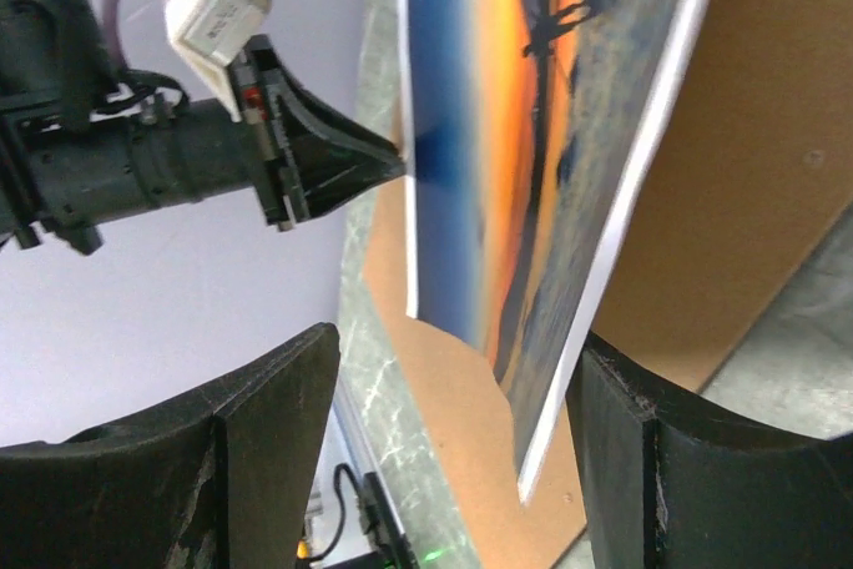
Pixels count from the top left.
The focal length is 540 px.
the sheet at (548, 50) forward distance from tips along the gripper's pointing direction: 13.7 cm
